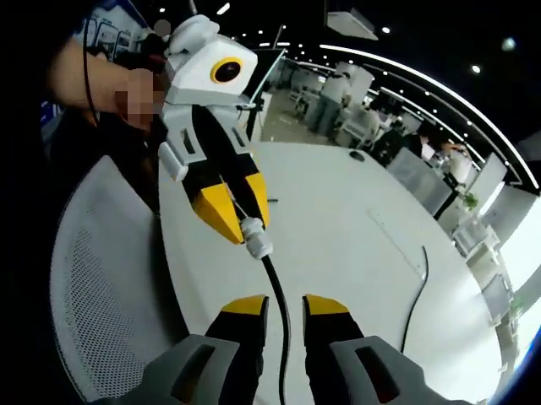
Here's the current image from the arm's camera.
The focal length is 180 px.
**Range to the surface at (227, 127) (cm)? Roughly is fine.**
~16 centimeters

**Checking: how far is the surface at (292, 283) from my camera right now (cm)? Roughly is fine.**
~30 centimeters

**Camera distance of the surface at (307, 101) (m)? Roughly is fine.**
~3.81 meters

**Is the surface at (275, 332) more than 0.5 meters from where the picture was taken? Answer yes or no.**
No

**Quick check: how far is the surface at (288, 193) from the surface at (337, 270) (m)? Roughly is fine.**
~0.24 meters

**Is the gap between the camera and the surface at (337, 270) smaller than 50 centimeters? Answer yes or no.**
Yes

